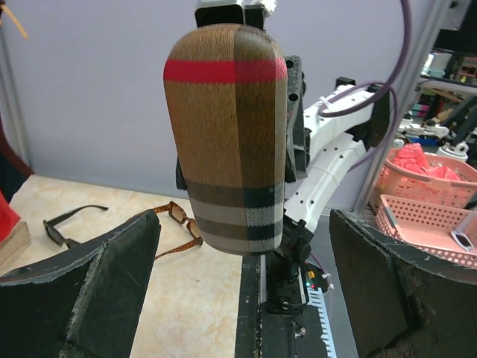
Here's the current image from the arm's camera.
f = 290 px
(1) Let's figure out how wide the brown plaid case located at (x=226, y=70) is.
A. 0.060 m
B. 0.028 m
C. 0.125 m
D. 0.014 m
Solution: A.
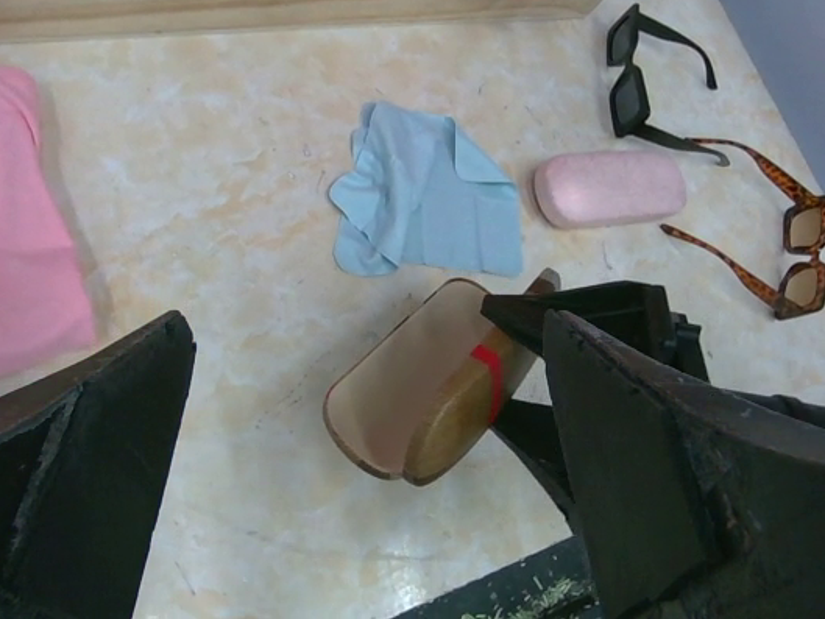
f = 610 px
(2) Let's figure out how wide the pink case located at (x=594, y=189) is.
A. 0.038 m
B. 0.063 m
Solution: B.
